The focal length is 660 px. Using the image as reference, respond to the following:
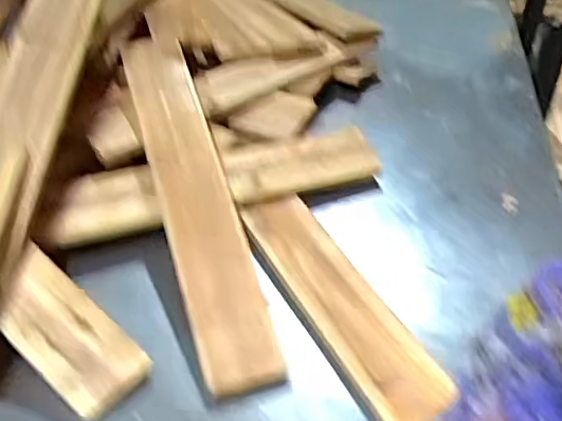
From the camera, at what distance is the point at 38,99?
69.3 cm

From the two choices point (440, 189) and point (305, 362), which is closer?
point (305, 362)

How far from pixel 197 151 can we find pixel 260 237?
123 millimetres

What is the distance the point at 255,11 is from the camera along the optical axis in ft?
3.42

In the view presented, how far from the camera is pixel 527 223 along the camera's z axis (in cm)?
80.7

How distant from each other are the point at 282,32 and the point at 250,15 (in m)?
0.06

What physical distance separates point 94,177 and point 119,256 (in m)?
0.11

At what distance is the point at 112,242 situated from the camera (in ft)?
2.43

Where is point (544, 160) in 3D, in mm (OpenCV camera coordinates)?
(352, -67, 874)

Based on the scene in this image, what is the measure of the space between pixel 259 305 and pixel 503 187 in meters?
0.38

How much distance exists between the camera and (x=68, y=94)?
693 mm

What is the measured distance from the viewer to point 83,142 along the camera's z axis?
79.2 centimetres

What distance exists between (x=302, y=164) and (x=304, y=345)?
264 mm

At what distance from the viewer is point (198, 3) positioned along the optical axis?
102.6 cm

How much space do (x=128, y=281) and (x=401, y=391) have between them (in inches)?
12.04

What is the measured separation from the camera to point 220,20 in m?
1.01

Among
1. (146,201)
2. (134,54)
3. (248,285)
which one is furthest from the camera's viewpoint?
(134,54)

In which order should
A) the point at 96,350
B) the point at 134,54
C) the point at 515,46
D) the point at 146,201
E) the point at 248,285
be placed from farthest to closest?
the point at 515,46, the point at 134,54, the point at 146,201, the point at 248,285, the point at 96,350

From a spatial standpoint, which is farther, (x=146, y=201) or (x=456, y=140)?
(x=456, y=140)

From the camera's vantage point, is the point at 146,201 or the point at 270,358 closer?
the point at 270,358

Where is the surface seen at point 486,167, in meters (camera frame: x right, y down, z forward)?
(0.271, -0.057, 0.865)

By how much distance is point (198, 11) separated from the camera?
1.01 m

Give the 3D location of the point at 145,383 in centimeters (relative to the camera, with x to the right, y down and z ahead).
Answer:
(-12.8, 16.3, 62.0)
